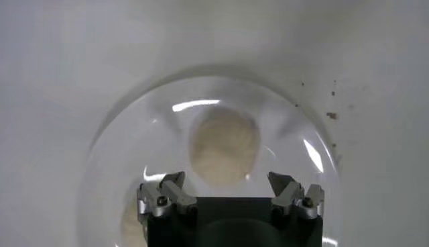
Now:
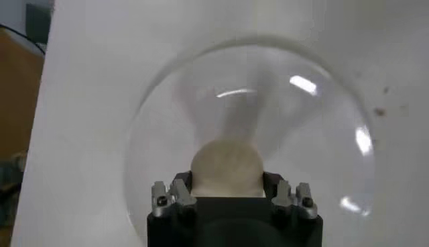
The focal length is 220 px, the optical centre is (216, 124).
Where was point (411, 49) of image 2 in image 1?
[345, 50]
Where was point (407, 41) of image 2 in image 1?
[340, 43]
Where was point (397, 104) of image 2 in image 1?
[346, 105]
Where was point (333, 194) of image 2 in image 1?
hidden
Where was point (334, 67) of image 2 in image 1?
[277, 80]
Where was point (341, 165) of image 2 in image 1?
[305, 177]
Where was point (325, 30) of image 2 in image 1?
[260, 46]
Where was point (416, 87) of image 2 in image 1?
[359, 85]
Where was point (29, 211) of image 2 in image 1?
out of view
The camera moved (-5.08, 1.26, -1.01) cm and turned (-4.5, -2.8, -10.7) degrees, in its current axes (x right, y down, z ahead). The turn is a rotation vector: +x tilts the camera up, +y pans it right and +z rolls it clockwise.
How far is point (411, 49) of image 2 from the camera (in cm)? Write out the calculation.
Same point in image 1: (345, 50)
Lens distortion: small
Without the rotation = (345, 50) rotated by (4.5, 2.8, 10.7) degrees = (378, 56)
Disparity in x = 378 − 411 = -33 px
Pixels from centre = 378 − 216 = 162 px
Depth = (focal length × move right − pixels from centre × move ahead) / disparity = (220 × (-5.08) − 162 × (-1.01)) / (-33) = (-1117.6 − (-163.62)) / (-33) = -953.98 / (-33) = 28.9 cm
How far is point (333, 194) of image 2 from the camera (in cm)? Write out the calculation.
Same point in image 1: hidden, so can't triangulate
Depth by eye ≈ 29.6 cm
